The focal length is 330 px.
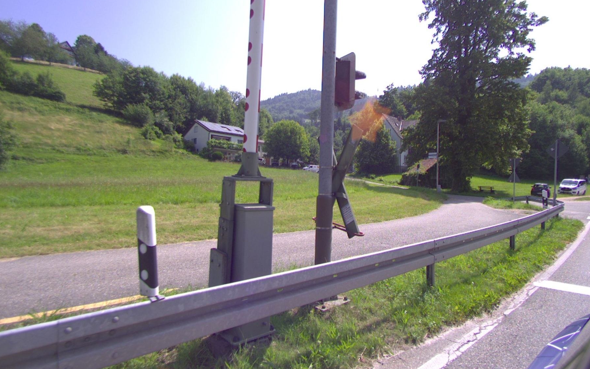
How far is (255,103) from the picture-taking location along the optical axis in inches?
118

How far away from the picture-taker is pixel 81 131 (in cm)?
5986

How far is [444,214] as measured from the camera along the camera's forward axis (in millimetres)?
13770

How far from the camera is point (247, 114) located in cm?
300

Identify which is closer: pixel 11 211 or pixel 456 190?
pixel 11 211

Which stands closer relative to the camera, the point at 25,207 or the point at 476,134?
the point at 25,207

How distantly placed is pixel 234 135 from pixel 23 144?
38.3m

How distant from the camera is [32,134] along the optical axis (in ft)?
166

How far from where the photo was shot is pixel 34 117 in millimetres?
59873

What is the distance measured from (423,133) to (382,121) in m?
33.1

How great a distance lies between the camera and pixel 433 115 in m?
34.4

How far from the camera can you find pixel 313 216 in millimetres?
10152

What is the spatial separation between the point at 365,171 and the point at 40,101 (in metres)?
71.0

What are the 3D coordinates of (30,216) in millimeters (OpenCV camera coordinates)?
(-6126, 721, 7564)

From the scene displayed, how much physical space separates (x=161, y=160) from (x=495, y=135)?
49581mm

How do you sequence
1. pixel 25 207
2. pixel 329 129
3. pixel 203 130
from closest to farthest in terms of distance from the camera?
pixel 329 129
pixel 25 207
pixel 203 130

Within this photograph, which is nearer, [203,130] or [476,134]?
[476,134]

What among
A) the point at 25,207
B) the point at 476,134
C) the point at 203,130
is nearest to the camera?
the point at 25,207

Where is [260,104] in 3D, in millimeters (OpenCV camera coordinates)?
(-319, -710, 2995)

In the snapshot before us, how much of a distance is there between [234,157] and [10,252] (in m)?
71.1

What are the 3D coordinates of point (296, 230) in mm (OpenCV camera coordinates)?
(33, 1112, 8284)

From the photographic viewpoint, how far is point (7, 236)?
232 inches

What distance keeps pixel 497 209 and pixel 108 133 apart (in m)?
65.5
